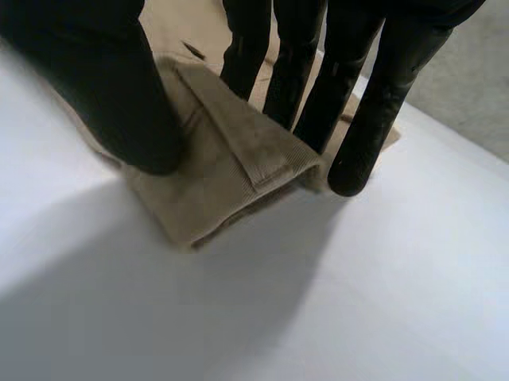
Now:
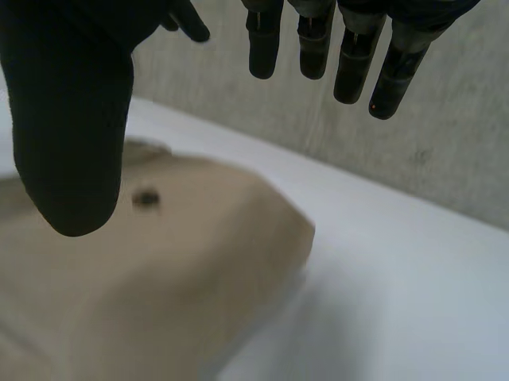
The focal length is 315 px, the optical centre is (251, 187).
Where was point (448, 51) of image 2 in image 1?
out of view
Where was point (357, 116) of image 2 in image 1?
out of view
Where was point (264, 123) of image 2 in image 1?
out of view
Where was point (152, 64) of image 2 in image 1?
out of view
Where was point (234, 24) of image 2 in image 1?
out of view
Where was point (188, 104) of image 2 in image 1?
out of view
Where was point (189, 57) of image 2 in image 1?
out of view
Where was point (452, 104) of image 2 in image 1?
out of view
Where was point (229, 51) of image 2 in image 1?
out of view
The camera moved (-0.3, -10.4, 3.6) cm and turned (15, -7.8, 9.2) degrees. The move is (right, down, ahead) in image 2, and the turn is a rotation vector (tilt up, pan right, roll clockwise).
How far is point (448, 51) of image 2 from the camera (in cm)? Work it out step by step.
In image 1: out of view, so can't triangulate
Depth ≈ 48.7 cm
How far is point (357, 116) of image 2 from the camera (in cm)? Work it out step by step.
In image 1: out of view, so can't triangulate
Depth ≈ 58.5 cm
